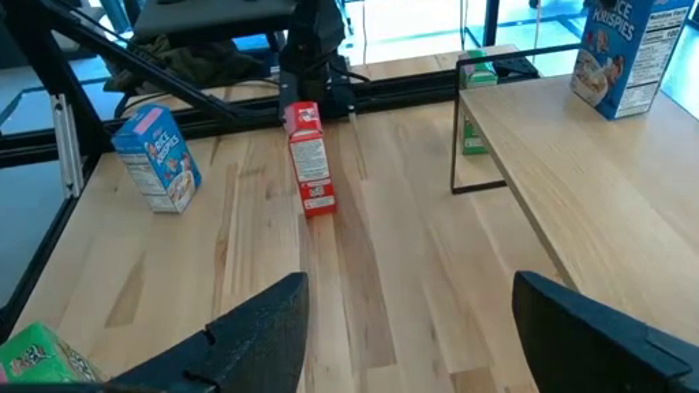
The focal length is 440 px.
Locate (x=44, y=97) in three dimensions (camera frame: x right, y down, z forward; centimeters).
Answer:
(-198.9, -64.3, 300.9)

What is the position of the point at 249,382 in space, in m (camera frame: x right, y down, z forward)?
(-0.016, 0.030, 0.070)

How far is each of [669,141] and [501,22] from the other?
3059 mm

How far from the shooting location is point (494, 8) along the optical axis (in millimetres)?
2558

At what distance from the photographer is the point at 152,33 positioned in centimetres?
100.0

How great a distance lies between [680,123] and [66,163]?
2.559 ft

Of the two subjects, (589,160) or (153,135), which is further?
(153,135)

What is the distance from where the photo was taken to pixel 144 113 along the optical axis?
1.853ft

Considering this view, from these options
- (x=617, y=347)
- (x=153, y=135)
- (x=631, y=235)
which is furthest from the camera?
(x=153, y=135)

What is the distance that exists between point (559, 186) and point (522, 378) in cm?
17.7

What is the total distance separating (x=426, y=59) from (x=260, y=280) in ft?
1.89

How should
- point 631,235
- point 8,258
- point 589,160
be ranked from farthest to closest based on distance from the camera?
point 8,258 → point 589,160 → point 631,235

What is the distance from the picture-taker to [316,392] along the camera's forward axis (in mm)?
400

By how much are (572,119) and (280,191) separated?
37.9cm

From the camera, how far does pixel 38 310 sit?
51.3cm

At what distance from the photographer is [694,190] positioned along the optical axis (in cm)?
33.1

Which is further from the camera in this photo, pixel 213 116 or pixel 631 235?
pixel 213 116

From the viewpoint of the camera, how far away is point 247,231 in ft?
1.88

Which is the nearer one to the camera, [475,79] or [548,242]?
[548,242]

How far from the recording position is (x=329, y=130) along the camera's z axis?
0.73 meters

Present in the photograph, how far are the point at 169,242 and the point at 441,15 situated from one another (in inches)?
124.90

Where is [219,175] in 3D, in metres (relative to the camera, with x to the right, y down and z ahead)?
(-0.191, -0.031, 0.667)

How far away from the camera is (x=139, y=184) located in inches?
22.98
